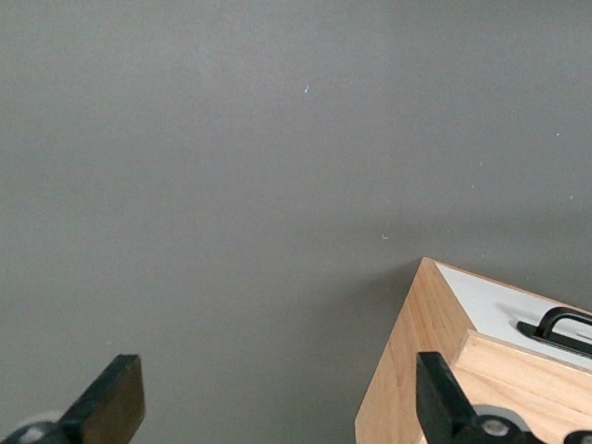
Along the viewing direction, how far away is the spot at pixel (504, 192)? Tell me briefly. 0.565 metres from the camera.
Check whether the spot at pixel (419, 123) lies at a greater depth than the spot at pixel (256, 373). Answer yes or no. No
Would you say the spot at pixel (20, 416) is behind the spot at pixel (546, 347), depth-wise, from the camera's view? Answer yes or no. Yes
